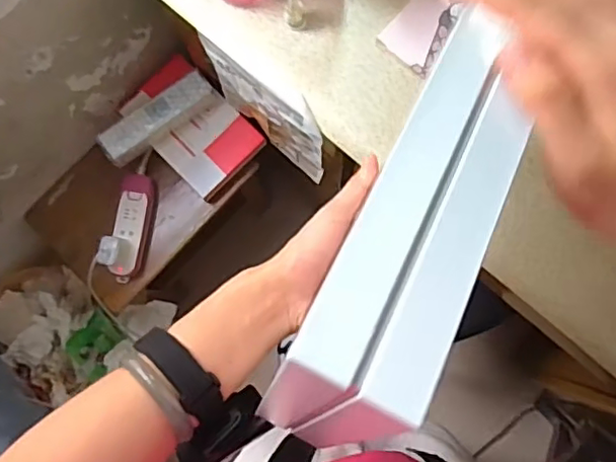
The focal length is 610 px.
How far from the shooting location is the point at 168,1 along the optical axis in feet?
2.257

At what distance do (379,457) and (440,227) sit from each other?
329 millimetres

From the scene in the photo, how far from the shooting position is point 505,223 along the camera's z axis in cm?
62.6

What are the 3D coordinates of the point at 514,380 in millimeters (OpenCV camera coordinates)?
(419, 300, 1267)

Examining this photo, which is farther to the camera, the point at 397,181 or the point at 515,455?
the point at 515,455

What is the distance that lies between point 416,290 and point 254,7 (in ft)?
1.727

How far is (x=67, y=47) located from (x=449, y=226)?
2.321ft

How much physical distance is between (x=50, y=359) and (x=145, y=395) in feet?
2.753

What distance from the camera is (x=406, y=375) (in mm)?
217

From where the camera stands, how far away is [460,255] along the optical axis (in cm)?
23.6

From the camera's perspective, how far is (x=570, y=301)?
0.617 m

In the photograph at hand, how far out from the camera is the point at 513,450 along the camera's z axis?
129.7 cm

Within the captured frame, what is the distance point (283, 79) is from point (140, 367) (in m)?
0.378

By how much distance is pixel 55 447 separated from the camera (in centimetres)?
36.2

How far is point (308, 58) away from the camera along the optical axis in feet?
2.160

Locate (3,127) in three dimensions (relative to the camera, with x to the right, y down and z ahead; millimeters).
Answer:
(-407, -140, 794)

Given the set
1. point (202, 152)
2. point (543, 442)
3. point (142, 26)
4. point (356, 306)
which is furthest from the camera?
point (543, 442)

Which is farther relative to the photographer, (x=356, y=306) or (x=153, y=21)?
(x=153, y=21)

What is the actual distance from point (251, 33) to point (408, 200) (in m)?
0.487

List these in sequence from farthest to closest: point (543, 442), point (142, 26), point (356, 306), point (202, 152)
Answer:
point (543, 442), point (202, 152), point (142, 26), point (356, 306)

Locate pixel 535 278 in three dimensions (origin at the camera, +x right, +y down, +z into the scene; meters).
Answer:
(0.231, 0.046, 0.626)

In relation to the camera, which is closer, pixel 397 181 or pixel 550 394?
pixel 397 181

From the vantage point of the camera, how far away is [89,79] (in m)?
0.875
